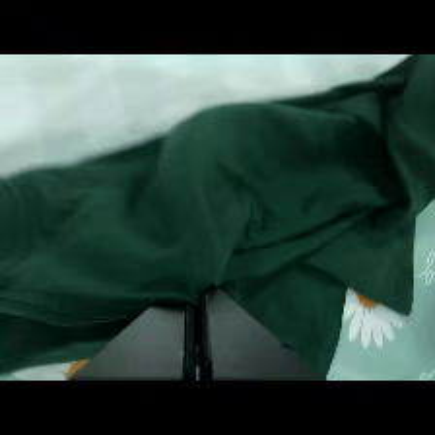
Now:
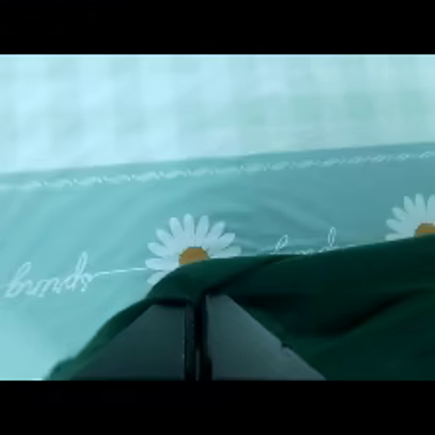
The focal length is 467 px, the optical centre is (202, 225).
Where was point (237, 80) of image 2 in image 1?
[114, 93]
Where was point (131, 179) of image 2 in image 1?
out of view
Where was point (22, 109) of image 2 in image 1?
out of view
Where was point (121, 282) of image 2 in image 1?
out of view
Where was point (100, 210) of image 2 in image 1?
out of view
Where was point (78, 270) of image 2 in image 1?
out of view
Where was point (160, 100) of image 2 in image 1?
out of view
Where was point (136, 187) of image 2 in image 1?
out of view
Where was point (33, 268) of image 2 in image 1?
out of view
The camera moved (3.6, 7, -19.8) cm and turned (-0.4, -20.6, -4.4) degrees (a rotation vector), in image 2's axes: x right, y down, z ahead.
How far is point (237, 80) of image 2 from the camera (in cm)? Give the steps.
Same point in image 1: (114, 93)
Lens distortion: small
Corrected for the turn = (114, 93) rotated by (0.4, 20.6, 4.4) degrees = (294, 89)
Parallax in x = 294 - 237 = 57 px
Pixels from centre = 294 - 202 = 92 px
Depth = (focal length · move right - pixels from centre · move ahead) / parallax = (467 · 3.6 - 92 · (-19.8)) / 57 = (1681.2 - (-1821.6)) / 57 = 3502.8 / 57 = 61.5 cm
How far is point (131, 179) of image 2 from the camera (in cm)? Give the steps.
Same point in image 1: out of view, so can't triangulate
Depth by eye ≈ 57.8 cm
